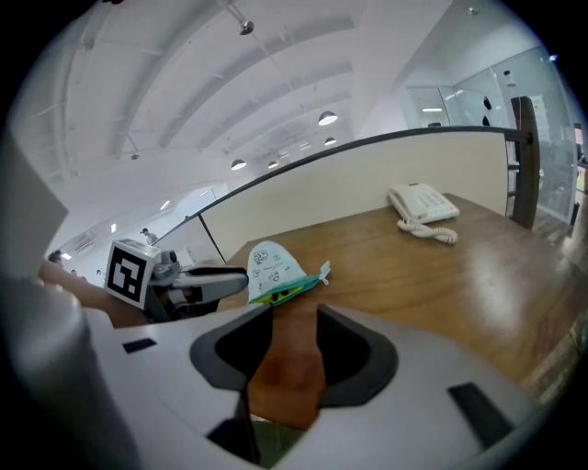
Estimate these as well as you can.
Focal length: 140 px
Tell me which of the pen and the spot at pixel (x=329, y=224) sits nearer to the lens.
I can't tell, because I don't see any pen.
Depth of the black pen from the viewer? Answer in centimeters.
I can't find the black pen in this picture.
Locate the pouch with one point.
(x=271, y=267)
